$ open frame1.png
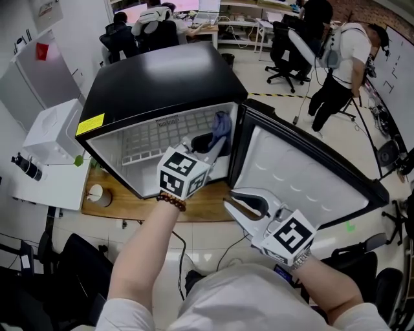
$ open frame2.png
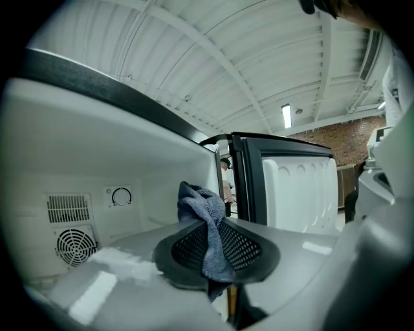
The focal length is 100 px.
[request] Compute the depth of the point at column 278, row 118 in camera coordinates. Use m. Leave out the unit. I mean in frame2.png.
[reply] 2.46
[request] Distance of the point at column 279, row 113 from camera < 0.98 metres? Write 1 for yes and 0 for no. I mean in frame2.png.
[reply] 0
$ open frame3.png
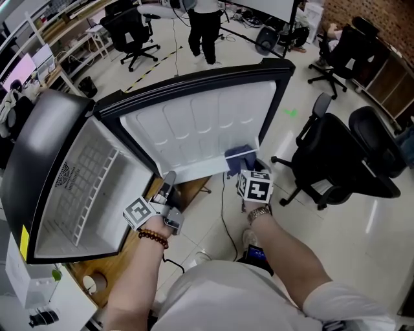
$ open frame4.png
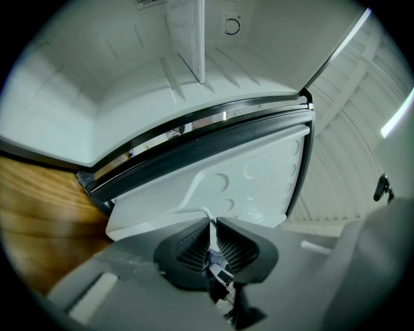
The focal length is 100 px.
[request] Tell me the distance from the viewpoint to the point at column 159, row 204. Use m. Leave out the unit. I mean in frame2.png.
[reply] 0.18
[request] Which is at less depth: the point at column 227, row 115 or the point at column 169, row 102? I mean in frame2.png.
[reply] point at column 169, row 102
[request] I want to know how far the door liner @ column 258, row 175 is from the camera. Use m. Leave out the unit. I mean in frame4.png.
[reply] 0.17
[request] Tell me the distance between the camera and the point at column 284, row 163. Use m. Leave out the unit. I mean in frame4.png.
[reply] 0.18
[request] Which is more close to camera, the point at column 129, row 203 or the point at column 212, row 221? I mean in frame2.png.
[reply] point at column 212, row 221
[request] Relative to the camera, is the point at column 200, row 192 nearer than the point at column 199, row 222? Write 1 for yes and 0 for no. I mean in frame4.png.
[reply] 0
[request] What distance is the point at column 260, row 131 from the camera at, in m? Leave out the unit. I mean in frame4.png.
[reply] 0.12
